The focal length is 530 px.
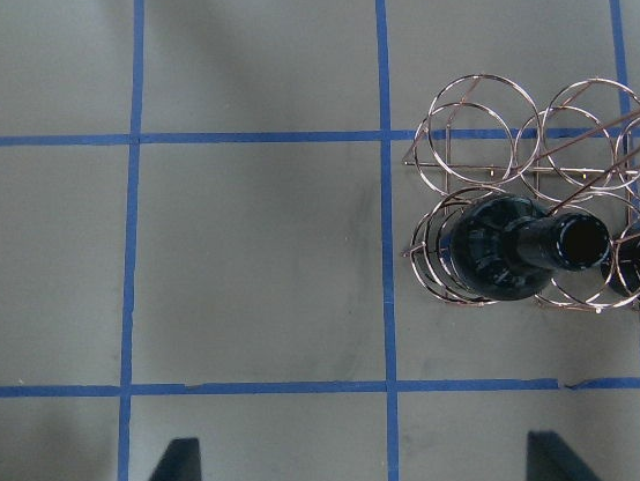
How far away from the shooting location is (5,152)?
20.32 inches

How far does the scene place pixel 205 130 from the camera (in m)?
0.518

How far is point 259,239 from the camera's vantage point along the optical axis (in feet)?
1.659

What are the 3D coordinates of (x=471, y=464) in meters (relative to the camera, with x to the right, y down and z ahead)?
(0.138, 0.203, 0.481)

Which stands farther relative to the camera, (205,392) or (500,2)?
(500,2)

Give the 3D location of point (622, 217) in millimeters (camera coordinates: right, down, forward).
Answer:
(288, -21, 505)

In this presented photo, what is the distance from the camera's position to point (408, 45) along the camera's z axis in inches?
20.71

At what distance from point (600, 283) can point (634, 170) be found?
0.115 meters

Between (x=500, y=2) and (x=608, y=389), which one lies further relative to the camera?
(x=500, y=2)

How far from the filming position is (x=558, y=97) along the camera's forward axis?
519mm

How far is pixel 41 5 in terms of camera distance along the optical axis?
1.749ft

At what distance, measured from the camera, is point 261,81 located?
52.3 cm

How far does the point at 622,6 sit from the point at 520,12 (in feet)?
0.339

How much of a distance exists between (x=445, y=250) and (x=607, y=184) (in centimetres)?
24.1

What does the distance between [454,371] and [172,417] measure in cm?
26.2

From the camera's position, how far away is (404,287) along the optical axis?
500 millimetres

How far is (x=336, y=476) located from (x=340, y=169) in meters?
0.284

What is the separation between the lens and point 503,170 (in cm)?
51.2

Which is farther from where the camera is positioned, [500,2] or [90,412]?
[500,2]

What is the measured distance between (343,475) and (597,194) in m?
0.353

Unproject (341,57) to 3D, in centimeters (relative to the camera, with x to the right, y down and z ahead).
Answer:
(2.1, -18.0, 52.5)
